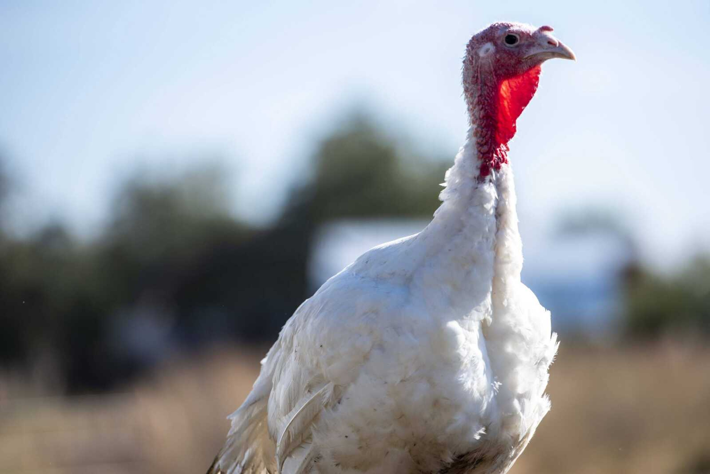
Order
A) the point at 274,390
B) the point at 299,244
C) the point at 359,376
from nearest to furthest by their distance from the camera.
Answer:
the point at 359,376 < the point at 274,390 < the point at 299,244

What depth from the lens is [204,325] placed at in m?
23.2

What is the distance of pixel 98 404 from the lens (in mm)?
15570

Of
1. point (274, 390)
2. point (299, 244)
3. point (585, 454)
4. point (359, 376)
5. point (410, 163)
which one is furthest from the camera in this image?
point (410, 163)

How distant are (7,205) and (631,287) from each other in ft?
60.3

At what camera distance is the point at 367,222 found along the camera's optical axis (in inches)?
1175

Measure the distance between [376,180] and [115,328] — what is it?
40.9 feet

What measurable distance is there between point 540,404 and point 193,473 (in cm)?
645

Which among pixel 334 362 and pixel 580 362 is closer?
pixel 334 362

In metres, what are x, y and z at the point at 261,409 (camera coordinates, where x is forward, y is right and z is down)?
(4.45, -0.54, 0.98)

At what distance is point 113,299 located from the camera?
82.0ft

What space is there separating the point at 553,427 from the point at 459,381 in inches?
255

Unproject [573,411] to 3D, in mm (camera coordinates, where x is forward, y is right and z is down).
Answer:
(9500, 2666, 2122)

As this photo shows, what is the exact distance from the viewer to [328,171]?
3019 cm

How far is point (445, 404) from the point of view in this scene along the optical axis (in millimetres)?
3275

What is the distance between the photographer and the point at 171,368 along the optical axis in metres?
12.3

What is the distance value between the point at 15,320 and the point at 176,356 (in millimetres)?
10616

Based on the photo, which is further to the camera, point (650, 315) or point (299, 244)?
point (299, 244)

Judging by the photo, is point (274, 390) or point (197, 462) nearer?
point (274, 390)

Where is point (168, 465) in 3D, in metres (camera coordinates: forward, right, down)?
(9.60, -2.30, 2.81)

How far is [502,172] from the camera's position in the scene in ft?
11.8

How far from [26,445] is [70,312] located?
13188 millimetres

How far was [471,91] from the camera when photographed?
3.69 m
